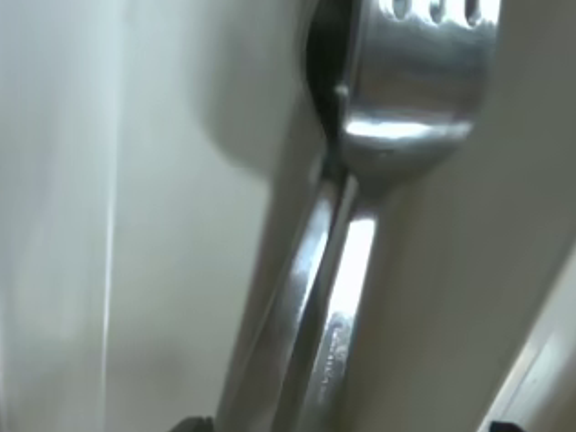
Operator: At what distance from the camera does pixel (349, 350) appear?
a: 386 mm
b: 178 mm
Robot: b
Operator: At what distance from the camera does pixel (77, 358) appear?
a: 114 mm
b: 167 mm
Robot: b
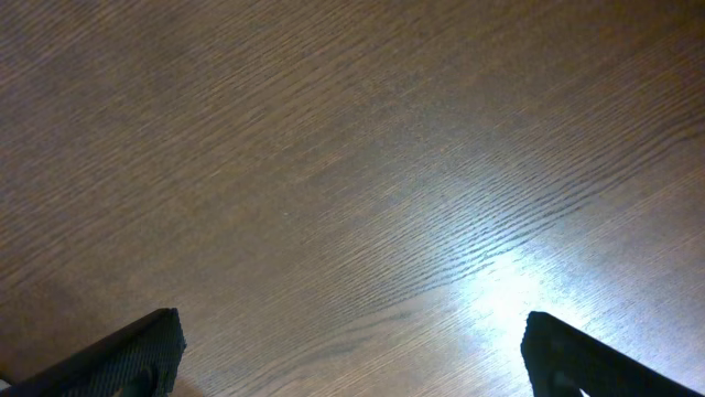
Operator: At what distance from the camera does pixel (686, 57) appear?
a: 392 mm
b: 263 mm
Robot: b
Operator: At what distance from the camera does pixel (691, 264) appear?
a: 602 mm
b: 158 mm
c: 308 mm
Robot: c
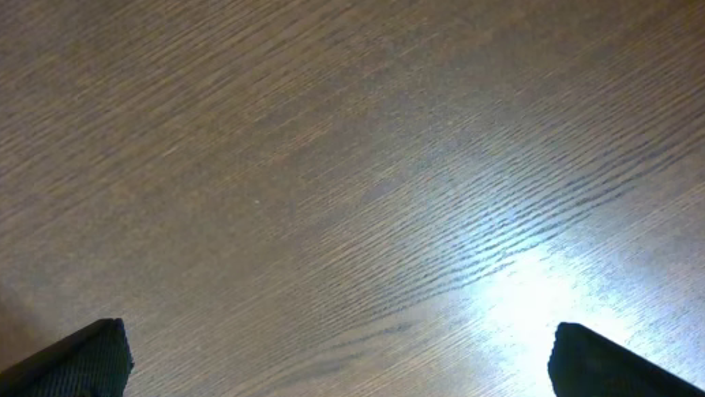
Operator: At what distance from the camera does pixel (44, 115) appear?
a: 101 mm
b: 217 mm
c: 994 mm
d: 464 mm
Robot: b
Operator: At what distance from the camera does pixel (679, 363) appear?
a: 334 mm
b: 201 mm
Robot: a
